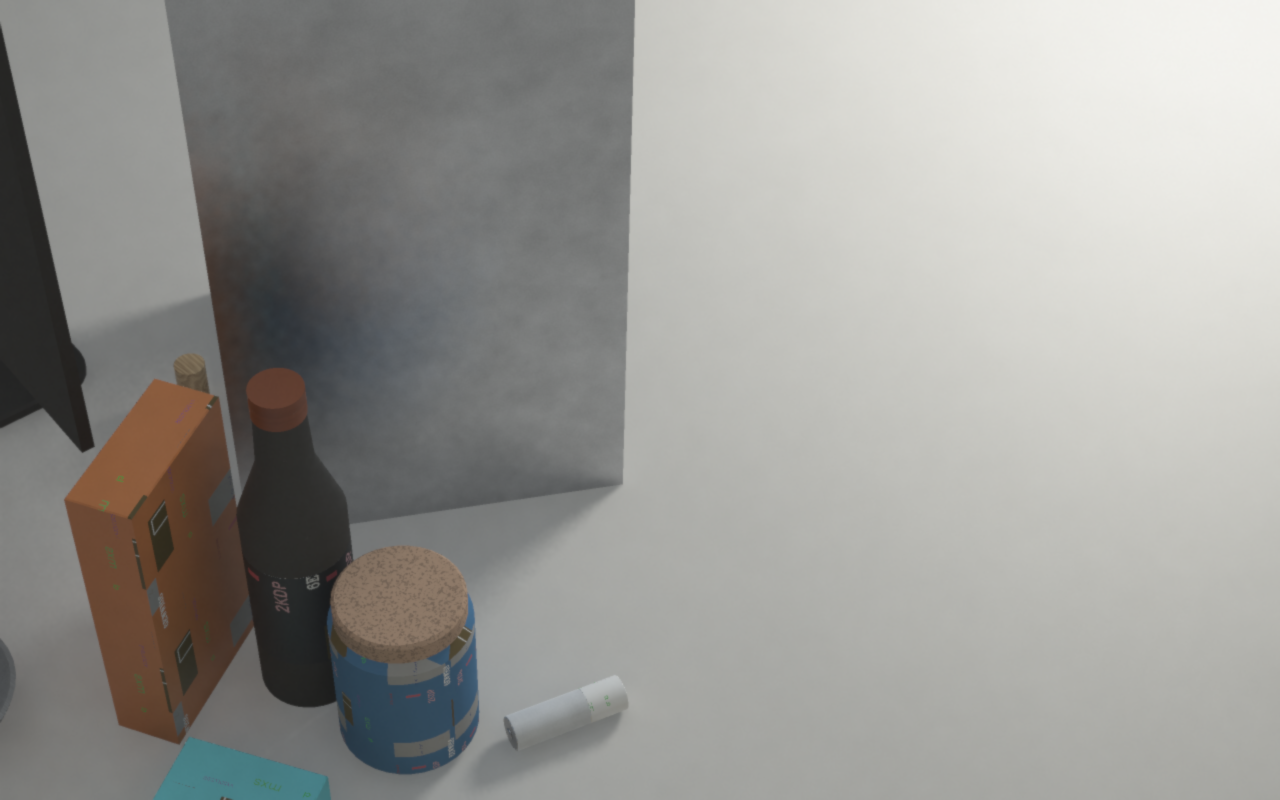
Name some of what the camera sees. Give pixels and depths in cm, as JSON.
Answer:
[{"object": "battery", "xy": [566, 712], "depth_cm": 124.1}, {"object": "box", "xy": [163, 558], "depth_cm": 115.5}]

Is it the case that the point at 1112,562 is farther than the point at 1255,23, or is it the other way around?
the point at 1255,23

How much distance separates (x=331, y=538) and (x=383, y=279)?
15.4 centimetres

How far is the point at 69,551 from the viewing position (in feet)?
4.41

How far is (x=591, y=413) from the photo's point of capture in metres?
1.34

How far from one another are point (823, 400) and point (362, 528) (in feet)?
1.05

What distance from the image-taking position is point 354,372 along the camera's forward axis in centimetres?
127.4

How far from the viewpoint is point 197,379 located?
1.41 meters

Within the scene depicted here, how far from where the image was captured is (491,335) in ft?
4.19

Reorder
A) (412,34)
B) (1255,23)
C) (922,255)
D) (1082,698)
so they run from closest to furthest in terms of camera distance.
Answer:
(412,34) < (1082,698) < (922,255) < (1255,23)

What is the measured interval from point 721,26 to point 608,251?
0.55 m

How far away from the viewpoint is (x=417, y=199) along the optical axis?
1.19m

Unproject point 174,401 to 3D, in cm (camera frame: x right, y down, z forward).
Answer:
(-24.9, 0.1, 116.5)

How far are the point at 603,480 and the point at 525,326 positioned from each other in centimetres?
15.1

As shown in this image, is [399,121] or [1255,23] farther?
[1255,23]

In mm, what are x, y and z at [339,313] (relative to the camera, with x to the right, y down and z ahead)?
(-171, -49, 1239)

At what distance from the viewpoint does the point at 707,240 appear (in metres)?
1.56

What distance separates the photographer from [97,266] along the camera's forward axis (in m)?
1.53
